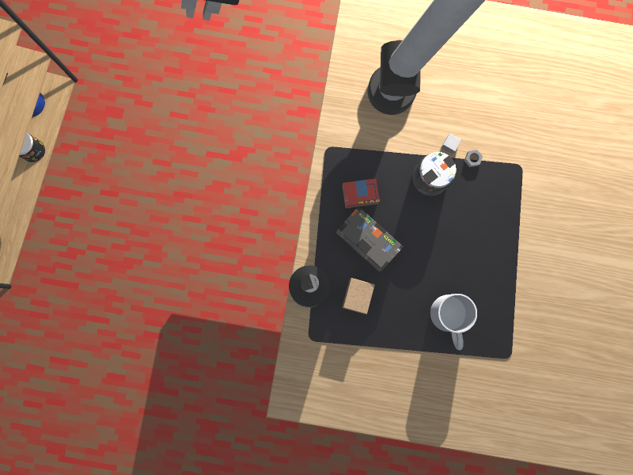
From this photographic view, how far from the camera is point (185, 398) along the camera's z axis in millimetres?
2134

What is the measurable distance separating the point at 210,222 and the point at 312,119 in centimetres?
45.6

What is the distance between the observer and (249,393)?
213.9 centimetres

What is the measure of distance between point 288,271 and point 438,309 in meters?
0.849

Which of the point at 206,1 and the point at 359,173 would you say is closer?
the point at 206,1

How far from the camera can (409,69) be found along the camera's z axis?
1312 millimetres

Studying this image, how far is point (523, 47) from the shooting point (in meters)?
1.559

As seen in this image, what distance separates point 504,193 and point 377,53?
0.411m

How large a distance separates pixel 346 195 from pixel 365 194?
0.130 ft

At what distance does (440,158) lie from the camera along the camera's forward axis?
4.686ft

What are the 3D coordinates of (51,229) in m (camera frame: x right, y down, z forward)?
(-0.819, -0.026, 2.181)

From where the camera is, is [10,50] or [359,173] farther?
[10,50]

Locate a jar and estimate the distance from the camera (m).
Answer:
(434, 173), 1.425 m

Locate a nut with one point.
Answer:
(475, 153)

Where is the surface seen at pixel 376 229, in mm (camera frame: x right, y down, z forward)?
(121, -15, 1431)

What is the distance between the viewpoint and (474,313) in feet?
4.631

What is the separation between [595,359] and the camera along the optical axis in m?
1.488

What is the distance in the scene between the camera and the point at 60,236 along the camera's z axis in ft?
7.148

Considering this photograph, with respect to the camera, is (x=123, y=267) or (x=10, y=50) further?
(x=123, y=267)
